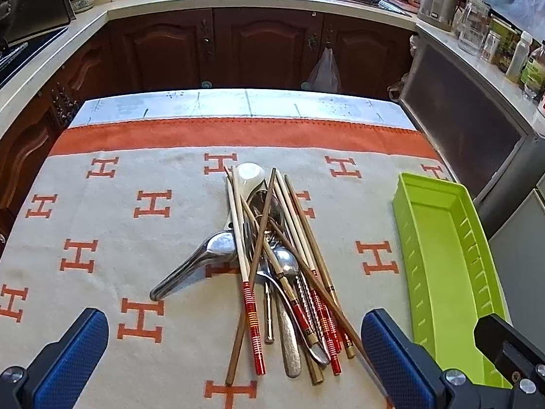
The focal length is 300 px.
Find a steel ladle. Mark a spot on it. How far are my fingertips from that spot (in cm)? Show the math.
Where the fingertips would meet: at (230, 304), depth ~ 13.1 cm
Steel ladle: at (197, 264), depth ~ 29.9 cm
Forward = object depth - fingertip depth = 29.9 - 13.1 = 16.8 cm
Right of the fingertips ~ -3.4 cm
Down from the fingertips ~ 0.4 cm
Distance = sqrt(forward**2 + right**2 + down**2) = sqrt(16.8**2 + (-3.4)**2 + 0.4**2) = 17.1 cm
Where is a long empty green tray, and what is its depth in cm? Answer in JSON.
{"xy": [446, 267], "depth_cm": 30.5}
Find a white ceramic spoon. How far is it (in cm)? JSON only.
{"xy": [249, 177], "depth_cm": 37.0}
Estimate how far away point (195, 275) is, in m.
0.311
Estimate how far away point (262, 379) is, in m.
0.247
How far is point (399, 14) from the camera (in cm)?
77.0
